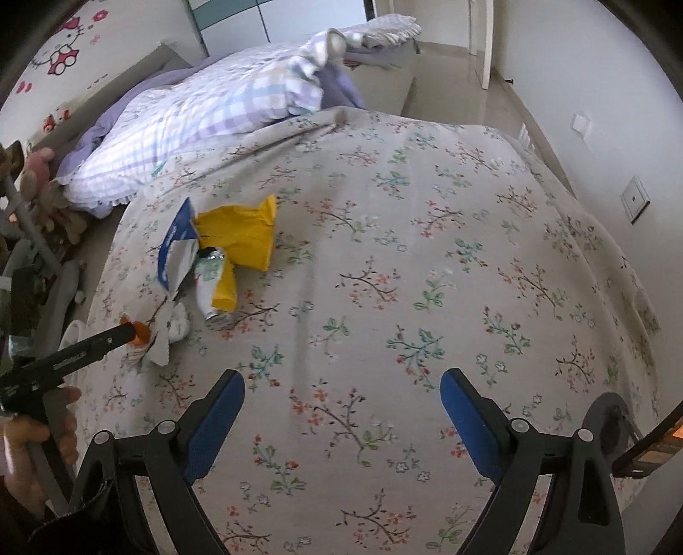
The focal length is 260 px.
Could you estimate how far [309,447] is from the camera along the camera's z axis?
17.3 cm

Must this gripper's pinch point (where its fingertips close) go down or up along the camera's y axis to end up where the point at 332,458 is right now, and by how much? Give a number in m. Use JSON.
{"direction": "down", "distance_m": 0.079}

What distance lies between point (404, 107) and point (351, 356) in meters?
1.394

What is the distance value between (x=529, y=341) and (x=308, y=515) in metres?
0.226

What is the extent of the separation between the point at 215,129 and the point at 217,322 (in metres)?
0.295

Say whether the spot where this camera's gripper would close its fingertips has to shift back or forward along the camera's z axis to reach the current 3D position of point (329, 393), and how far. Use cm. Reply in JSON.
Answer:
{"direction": "forward", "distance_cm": 6.3}

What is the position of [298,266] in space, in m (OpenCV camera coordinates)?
(-0.042, -0.032, 0.247)

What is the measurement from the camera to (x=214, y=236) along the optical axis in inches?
9.00

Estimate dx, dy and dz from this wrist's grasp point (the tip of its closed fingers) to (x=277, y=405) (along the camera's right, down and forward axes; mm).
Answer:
(-53, 45, 61)

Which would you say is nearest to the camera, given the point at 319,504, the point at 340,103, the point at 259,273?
the point at 319,504

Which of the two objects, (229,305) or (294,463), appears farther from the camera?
(229,305)

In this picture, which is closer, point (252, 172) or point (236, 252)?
point (236, 252)

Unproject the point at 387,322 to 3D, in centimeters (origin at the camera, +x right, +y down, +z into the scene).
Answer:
(3.6, 1.8, 21.2)

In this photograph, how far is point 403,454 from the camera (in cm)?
16.4

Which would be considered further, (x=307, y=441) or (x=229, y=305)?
(x=229, y=305)

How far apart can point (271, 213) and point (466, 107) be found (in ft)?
5.065

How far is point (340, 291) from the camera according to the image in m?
0.231

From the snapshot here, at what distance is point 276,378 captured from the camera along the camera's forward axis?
200 millimetres

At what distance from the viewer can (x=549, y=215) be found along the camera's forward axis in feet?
0.723

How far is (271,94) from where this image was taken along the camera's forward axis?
261 millimetres

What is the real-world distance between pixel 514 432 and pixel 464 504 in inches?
5.41

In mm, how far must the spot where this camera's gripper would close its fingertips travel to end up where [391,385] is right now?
75

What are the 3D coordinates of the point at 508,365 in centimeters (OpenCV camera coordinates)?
(13.4, 5.2, 17.9)

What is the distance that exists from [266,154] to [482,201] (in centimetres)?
29.1

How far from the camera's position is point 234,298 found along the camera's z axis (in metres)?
0.198

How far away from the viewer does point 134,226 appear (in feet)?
1.158

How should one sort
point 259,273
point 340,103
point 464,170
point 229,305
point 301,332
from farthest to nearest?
1. point 340,103
2. point 464,170
3. point 259,273
4. point 301,332
5. point 229,305
